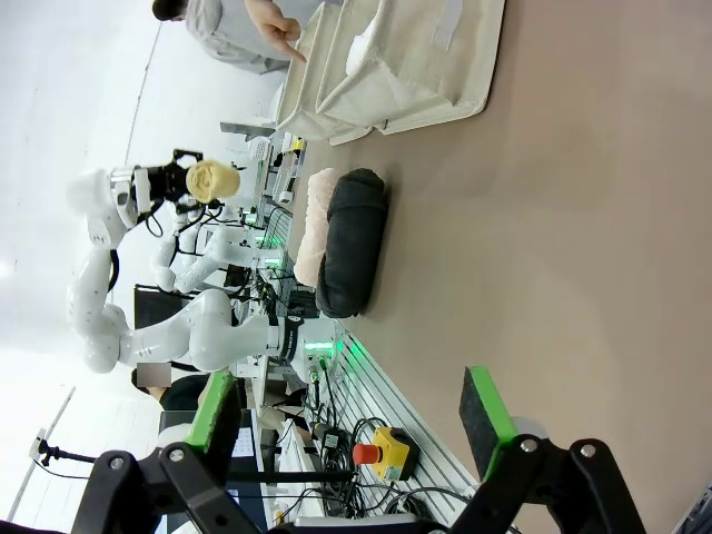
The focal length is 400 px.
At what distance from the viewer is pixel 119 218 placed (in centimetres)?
70.9

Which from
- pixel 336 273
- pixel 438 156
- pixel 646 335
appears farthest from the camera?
pixel 336 273

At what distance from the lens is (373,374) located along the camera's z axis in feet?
2.885

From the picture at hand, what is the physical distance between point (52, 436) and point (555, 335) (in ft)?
13.846

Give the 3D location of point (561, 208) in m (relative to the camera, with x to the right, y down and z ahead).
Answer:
(0.152, -0.050, 0.271)

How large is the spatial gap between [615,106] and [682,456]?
22.8cm

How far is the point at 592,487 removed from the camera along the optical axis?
0.083 m

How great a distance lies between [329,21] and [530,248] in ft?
1.697

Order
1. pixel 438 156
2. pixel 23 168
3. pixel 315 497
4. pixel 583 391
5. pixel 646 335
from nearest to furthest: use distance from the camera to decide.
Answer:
1. pixel 646 335
2. pixel 583 391
3. pixel 438 156
4. pixel 315 497
5. pixel 23 168

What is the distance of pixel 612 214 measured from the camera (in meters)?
0.226

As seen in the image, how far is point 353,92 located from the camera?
1.378ft

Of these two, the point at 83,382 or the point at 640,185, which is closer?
the point at 640,185

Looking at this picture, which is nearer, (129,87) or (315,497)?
(315,497)

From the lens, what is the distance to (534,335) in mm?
282

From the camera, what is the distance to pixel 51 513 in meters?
1.977

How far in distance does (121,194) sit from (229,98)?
4617mm

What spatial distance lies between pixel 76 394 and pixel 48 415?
54.0 cm

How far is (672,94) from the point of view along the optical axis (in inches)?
6.96

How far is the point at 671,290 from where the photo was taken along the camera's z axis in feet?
0.590

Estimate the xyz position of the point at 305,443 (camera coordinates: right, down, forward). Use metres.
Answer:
(-0.175, 0.570, 1.281)

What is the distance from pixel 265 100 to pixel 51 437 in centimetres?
464.2

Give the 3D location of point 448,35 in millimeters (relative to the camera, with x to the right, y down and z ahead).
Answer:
(91, -237, 341)

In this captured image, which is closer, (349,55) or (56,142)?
(349,55)
